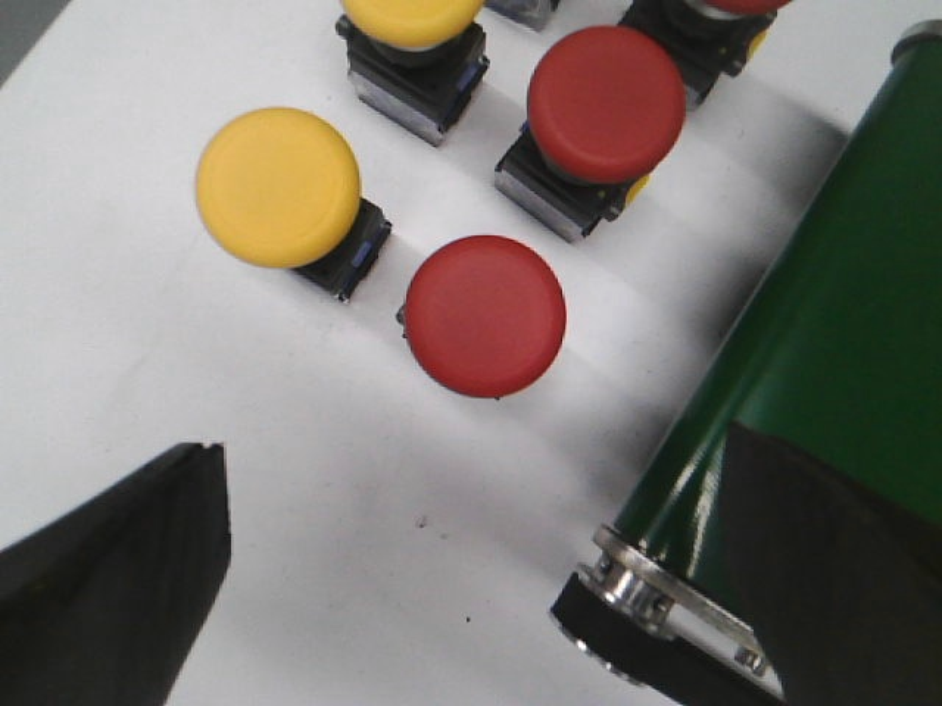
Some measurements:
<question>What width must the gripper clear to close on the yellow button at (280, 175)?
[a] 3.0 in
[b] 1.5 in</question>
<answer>b</answer>
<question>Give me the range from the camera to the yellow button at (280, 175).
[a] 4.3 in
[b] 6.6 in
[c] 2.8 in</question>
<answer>b</answer>
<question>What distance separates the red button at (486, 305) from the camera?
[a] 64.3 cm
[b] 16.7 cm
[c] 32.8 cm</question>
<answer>b</answer>
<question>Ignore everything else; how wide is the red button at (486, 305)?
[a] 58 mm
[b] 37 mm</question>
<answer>b</answer>
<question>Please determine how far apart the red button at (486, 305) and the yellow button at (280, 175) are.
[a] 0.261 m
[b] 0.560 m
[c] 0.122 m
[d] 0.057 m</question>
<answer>d</answer>
